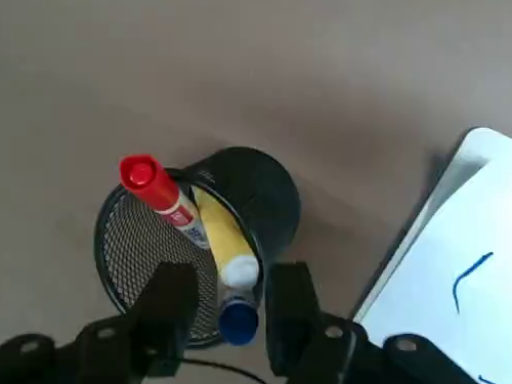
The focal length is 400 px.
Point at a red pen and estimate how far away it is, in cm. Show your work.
Position in the image: (143, 176)
Opposite edges: (157, 212), (179, 189)
Apparent size = √((179 − 157)² + (212 − 189)²) = 32 px
Physical size ≈ 1.3 cm
Depth = focal length × physical size ÷ apparent size = 400 × 1.3 ÷ 32 = 16.2 cm
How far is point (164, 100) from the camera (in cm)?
28.2
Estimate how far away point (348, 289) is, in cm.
26.3
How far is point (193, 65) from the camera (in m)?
0.271
